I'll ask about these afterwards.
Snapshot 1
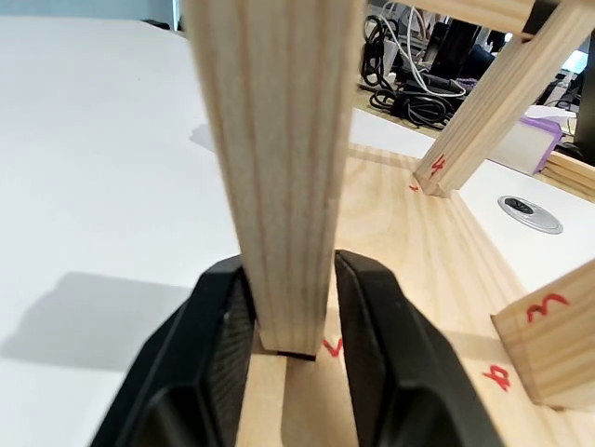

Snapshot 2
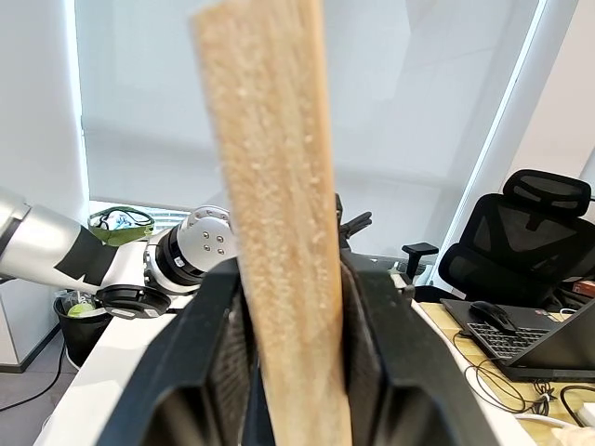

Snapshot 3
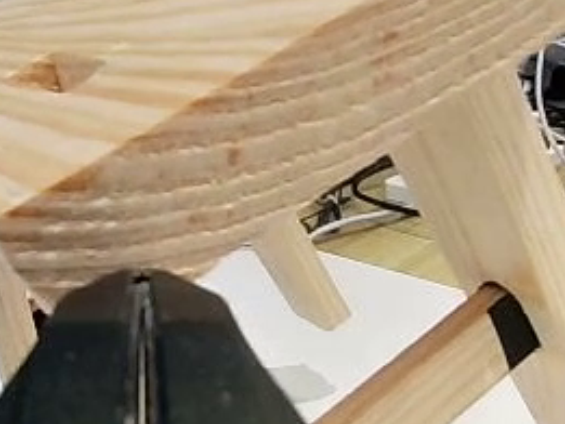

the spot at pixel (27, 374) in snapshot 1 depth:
0.092 m
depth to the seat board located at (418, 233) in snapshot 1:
0.176 m
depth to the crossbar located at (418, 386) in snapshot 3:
0.185 m
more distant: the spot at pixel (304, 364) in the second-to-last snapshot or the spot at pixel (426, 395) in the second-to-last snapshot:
The spot at pixel (304, 364) in the second-to-last snapshot
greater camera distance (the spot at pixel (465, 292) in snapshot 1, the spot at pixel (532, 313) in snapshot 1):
The spot at pixel (465, 292) in snapshot 1
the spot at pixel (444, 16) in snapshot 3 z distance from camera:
0.132 m
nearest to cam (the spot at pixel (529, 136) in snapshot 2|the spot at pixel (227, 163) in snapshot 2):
The spot at pixel (227, 163) in snapshot 2
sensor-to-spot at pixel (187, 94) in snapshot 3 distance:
0.105 m
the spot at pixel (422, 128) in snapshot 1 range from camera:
0.456 m
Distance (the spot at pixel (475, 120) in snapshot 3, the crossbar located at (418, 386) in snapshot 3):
0.070 m
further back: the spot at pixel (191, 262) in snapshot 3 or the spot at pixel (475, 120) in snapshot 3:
The spot at pixel (475, 120) in snapshot 3
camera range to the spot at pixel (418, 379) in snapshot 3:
0.185 m
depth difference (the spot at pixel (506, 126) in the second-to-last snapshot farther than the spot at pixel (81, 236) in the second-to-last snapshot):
1.224 m
